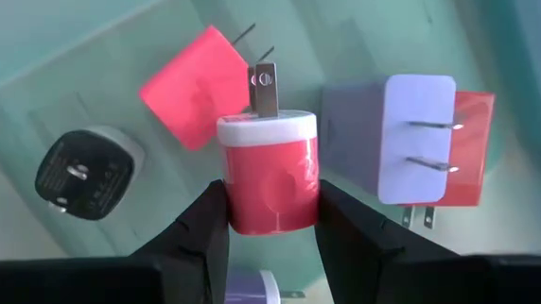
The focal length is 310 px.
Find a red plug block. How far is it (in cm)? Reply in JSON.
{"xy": [196, 92], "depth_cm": 11.0}
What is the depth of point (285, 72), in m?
0.151
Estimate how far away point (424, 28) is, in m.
0.159
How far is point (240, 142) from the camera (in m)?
0.087
